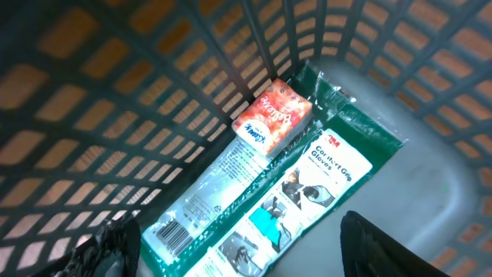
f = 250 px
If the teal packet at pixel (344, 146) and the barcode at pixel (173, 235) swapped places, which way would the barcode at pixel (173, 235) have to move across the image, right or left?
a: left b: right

b

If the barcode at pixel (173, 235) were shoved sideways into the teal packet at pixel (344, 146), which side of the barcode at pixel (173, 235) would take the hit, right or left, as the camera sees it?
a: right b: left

a

